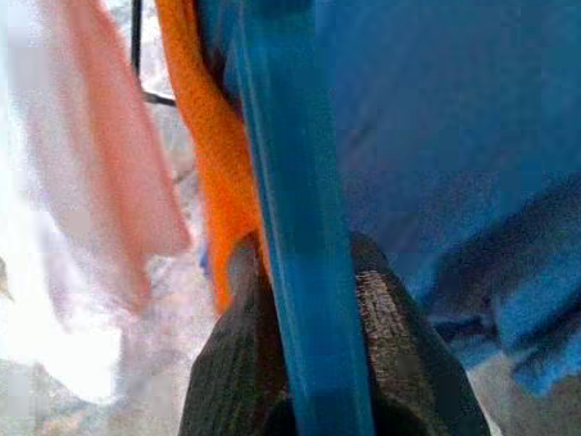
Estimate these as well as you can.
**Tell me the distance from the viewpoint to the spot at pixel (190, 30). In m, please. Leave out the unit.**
0.085

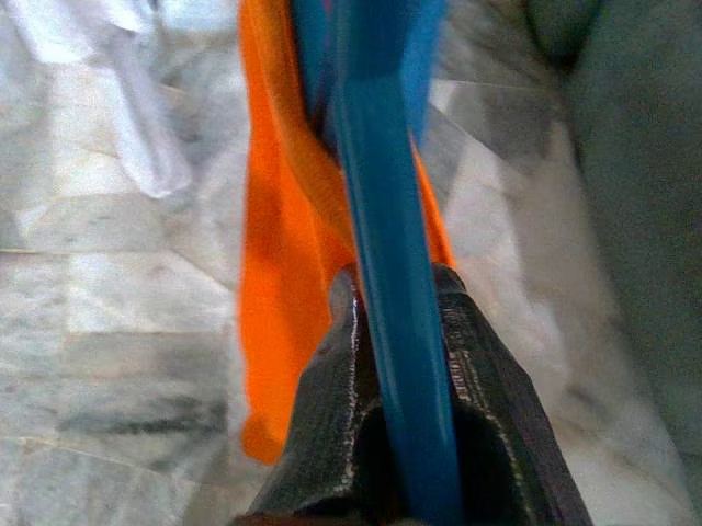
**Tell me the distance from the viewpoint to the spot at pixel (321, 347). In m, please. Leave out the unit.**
0.073

